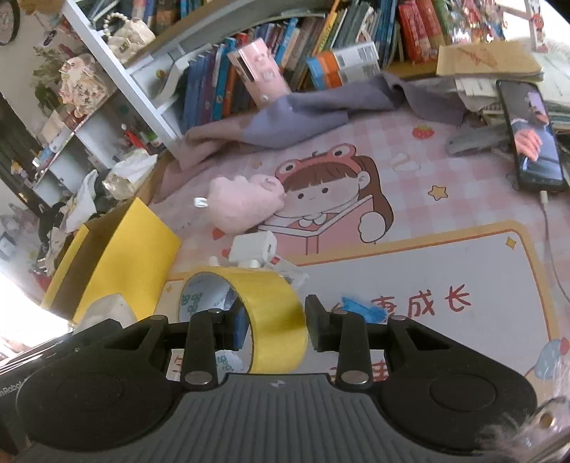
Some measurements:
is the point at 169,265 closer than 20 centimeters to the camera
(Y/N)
N

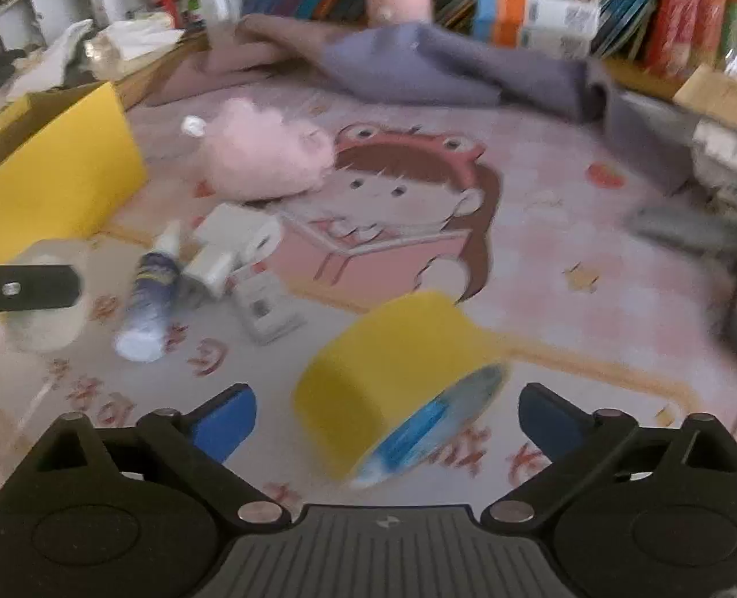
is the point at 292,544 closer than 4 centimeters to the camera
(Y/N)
N

